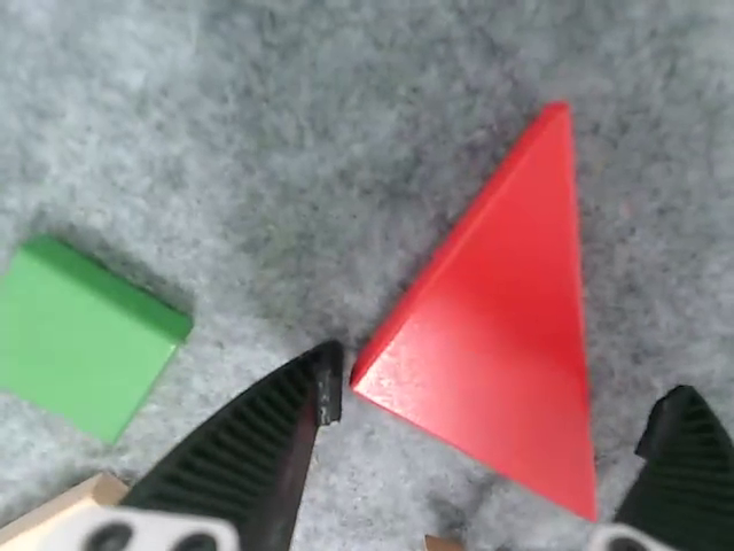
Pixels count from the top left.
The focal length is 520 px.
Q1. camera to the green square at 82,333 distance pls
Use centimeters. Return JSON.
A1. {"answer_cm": 10.8}

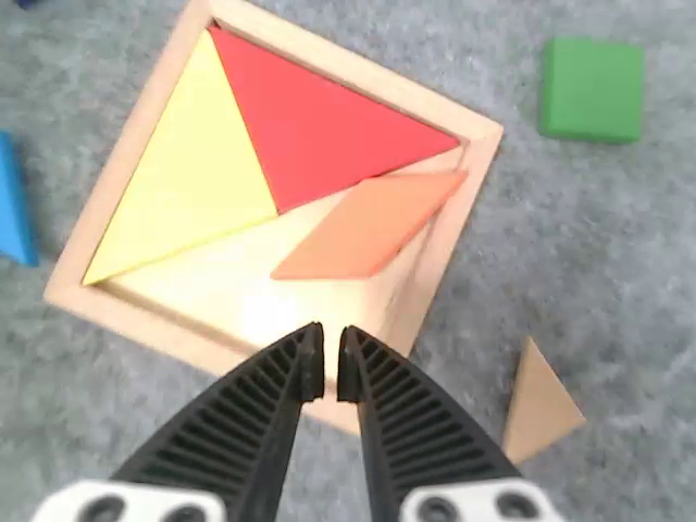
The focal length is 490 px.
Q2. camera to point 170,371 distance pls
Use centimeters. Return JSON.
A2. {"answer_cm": 17.6}

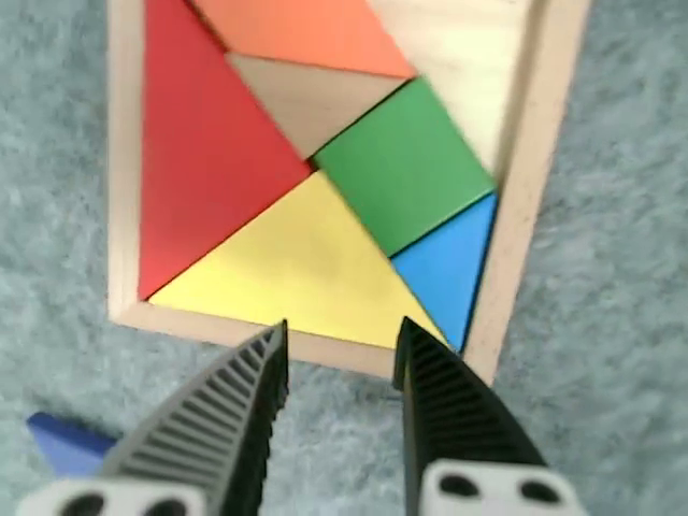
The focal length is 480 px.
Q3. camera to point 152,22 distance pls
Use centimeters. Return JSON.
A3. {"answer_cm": 13.1}

